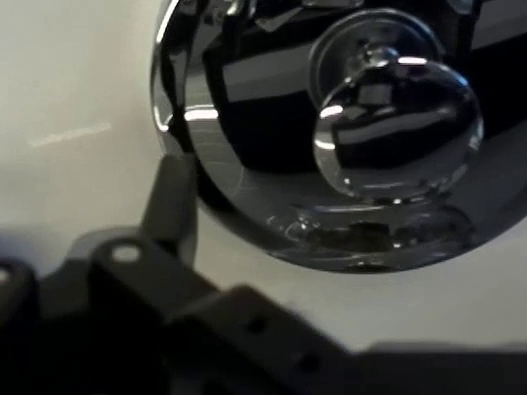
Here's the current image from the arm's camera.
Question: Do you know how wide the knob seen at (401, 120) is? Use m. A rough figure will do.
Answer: 0.05 metres

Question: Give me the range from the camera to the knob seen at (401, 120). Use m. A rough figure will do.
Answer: 0.20 metres

